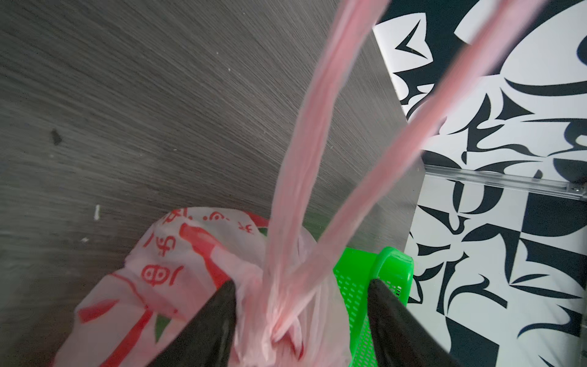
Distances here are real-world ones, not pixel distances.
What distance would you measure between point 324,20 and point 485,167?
78.9cm

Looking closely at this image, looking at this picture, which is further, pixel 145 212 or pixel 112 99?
pixel 145 212

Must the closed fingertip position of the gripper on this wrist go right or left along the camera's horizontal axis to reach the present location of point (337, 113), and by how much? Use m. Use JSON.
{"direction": "right", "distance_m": 0.063}

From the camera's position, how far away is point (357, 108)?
0.367 meters

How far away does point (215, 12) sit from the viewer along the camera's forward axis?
6.80 inches

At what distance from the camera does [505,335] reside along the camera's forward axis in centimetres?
61.0

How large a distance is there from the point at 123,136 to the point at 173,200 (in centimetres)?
5.7

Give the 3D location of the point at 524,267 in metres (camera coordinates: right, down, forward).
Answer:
(0.698, 0.260, 0.630)

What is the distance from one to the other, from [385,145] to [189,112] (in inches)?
17.06

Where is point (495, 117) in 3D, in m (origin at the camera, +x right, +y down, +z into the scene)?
(0.497, -0.140, 0.515)

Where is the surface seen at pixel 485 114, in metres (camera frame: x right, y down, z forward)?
(0.472, -0.148, 0.515)

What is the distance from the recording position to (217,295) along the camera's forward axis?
0.080m

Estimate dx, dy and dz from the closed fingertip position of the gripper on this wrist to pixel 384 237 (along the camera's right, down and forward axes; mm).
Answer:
(247, 110, 494)

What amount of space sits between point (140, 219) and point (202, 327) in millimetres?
130

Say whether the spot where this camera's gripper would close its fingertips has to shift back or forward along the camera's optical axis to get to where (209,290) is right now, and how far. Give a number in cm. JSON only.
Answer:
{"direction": "forward", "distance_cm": 2.8}

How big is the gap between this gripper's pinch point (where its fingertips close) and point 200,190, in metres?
0.134

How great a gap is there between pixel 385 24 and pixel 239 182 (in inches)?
15.71

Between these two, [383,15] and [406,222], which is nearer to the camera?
[383,15]

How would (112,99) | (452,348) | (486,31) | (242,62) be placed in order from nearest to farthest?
(112,99)
(242,62)
(486,31)
(452,348)

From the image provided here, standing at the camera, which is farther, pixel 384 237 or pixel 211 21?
pixel 384 237

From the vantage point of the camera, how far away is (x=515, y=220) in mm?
674

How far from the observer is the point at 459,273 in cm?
71.8

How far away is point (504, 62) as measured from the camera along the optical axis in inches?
15.07

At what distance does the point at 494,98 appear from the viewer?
465 mm

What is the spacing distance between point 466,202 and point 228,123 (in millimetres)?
913

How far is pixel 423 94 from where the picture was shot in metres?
0.522

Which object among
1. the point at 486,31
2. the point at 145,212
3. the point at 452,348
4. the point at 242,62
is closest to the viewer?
the point at 145,212
